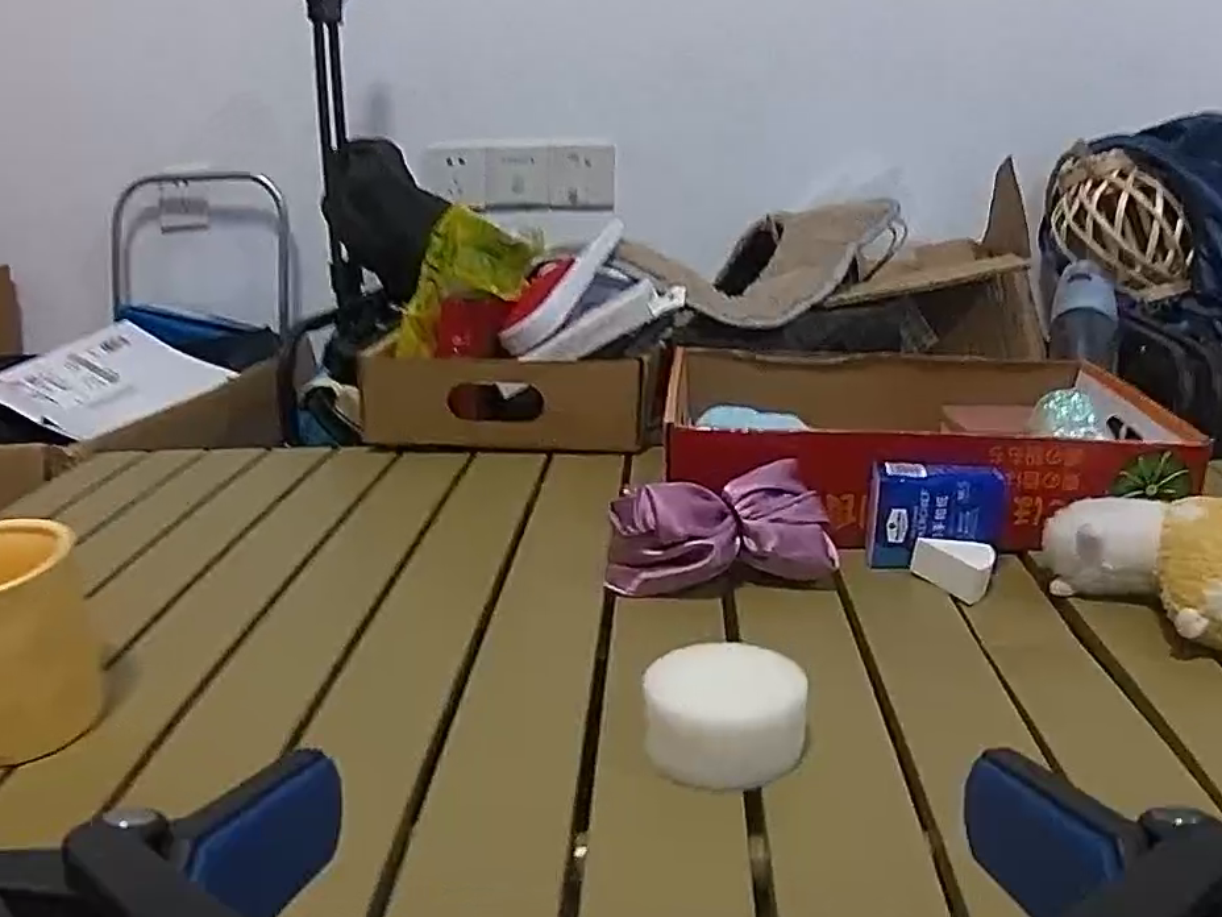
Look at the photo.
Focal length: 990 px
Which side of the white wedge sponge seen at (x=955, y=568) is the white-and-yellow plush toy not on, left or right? left
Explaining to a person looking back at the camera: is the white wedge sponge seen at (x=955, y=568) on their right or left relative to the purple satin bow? left
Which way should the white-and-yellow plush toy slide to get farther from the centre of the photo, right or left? right
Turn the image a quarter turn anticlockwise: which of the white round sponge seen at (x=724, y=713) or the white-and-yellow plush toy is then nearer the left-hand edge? the white-and-yellow plush toy
